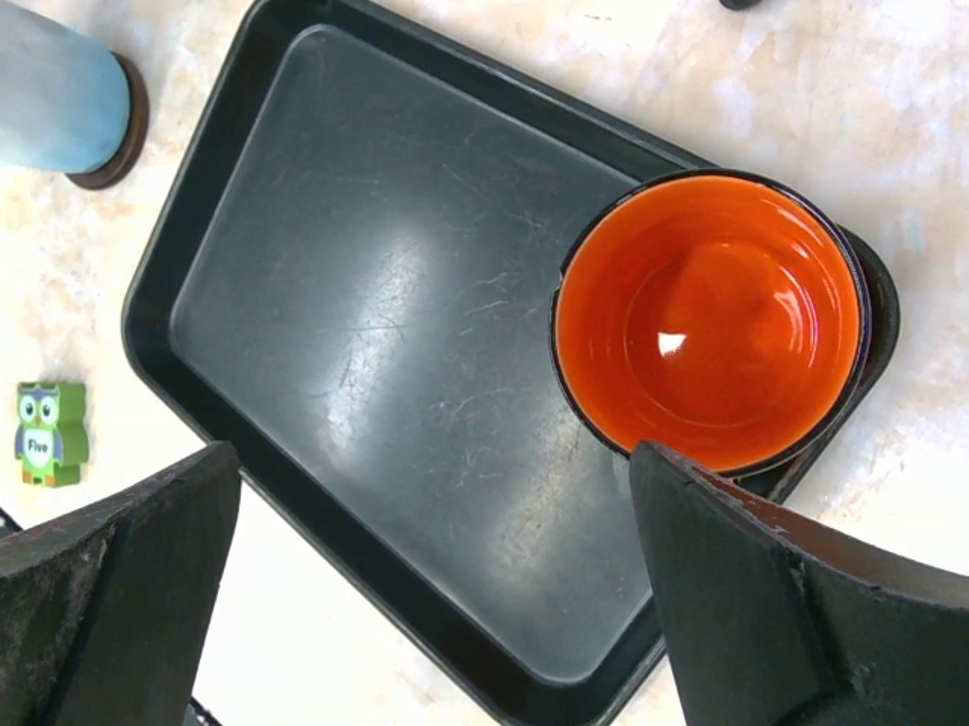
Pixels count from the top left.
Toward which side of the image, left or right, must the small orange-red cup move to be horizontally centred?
Left

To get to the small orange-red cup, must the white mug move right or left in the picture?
Right

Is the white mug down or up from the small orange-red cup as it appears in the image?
Up

